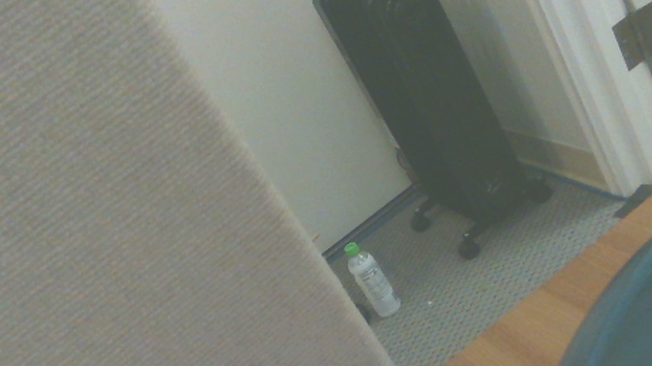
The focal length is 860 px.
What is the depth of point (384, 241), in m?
2.268
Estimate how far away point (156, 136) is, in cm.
44.7
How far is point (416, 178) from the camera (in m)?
2.119
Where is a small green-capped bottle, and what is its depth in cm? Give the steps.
Position in the image: (371, 280)
Edges: (349, 244), (391, 314)
Size in the image = √((391 - 349)² + (314 - 244)²) = 82 px
Physical size ≈ 19.4 cm
Distance from the camera = focal length × physical size / size in the image = 860 × 19.4 / 82 = 203.5 cm
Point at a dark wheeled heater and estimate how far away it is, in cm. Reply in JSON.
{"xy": [431, 101], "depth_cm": 184.3}
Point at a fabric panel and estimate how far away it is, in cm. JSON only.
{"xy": [60, 258], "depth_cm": 44.2}
